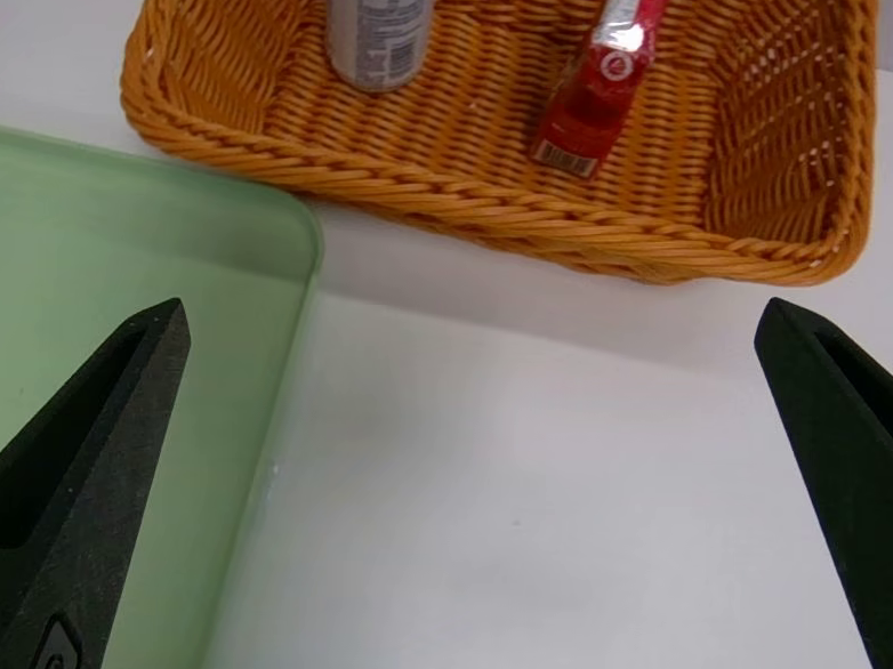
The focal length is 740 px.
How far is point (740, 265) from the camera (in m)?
0.271
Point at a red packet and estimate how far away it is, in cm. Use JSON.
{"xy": [589, 103], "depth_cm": 30.9}
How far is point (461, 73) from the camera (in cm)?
38.7
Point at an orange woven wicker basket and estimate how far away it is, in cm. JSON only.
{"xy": [726, 198], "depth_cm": 35.4}
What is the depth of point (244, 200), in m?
0.363
